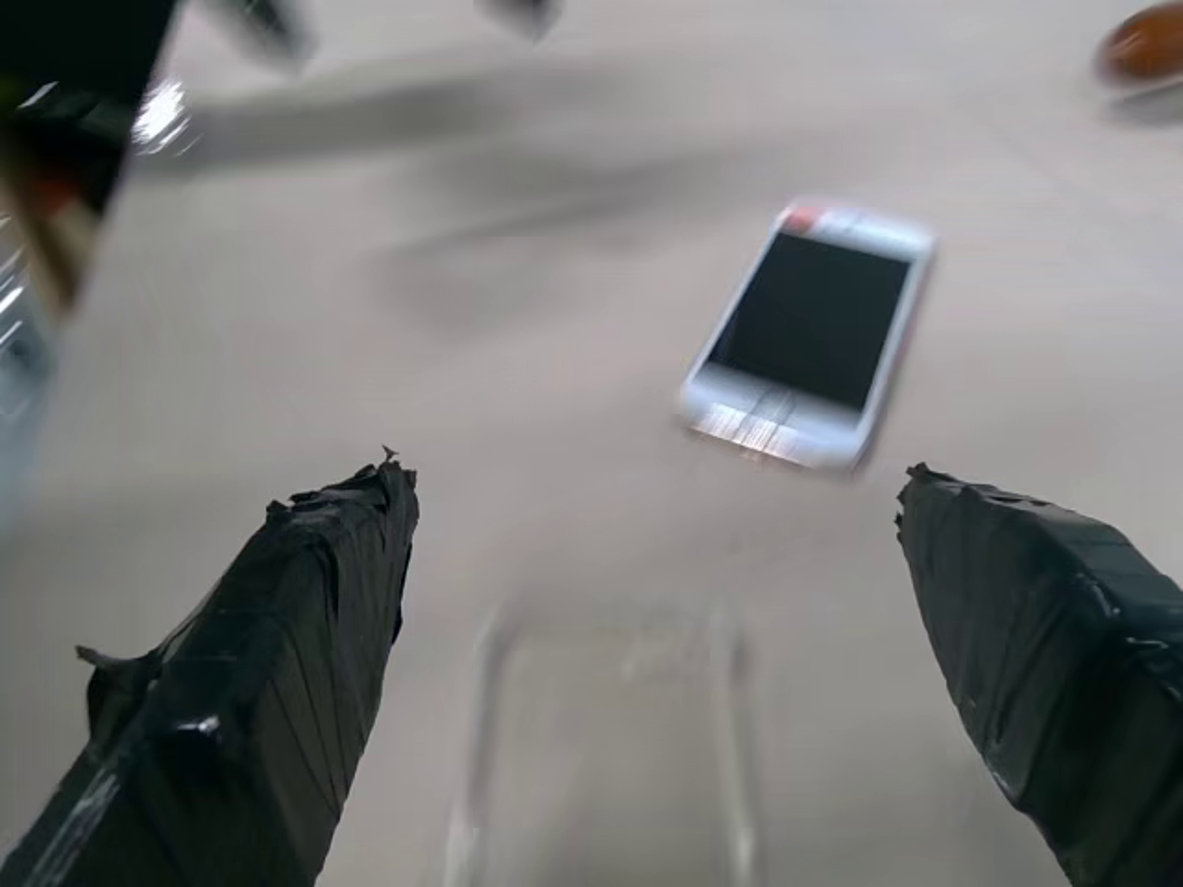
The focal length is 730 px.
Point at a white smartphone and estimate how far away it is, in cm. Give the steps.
Position in the image: (786, 383)
Edge pixels: (733, 303), (897, 359)
Span in pixels = sqrt((897 - 733)^2 + (359 - 303)^2) = 173 px
Real span: about 5.3 cm
Distance from the camera = focal length * real span / span in pixels = 730 * 5.3 / 173 = 22.4 cm
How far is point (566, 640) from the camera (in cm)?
17.0
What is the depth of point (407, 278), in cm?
25.8
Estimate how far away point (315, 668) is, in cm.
6.6
